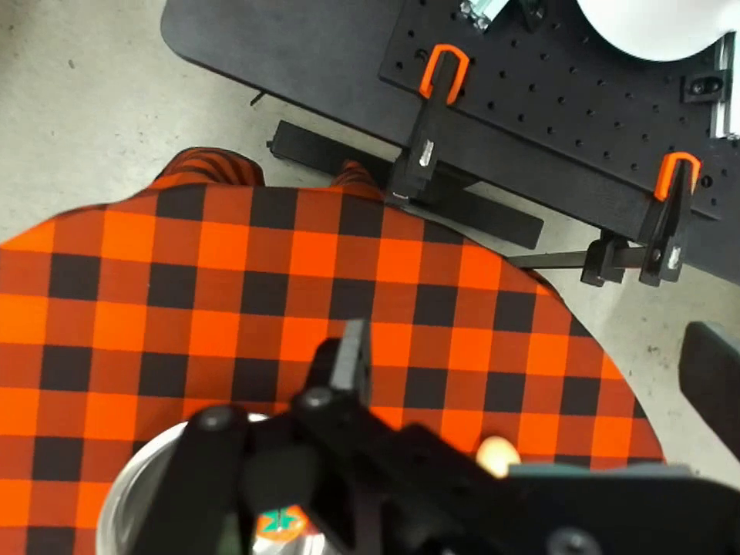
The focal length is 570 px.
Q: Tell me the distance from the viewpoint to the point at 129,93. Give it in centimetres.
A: 123.0 centimetres
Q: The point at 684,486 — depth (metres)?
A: 0.091 metres
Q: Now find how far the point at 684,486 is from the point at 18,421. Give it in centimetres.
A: 57.5 centimetres
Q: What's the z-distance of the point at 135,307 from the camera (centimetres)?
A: 53.1 centimetres
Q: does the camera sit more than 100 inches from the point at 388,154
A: no
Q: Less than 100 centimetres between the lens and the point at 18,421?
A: yes
